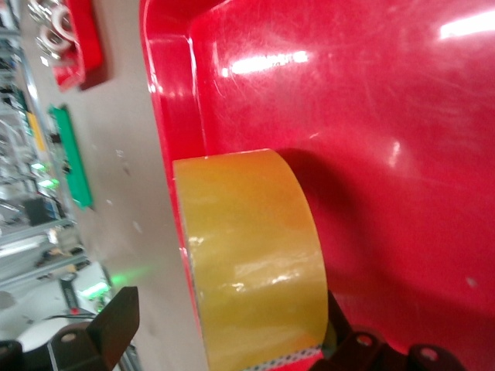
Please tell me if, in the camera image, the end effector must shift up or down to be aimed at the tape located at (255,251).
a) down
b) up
b
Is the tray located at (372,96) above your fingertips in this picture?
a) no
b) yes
b
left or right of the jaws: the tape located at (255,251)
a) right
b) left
a
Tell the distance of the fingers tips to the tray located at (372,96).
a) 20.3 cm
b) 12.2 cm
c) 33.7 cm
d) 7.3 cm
b
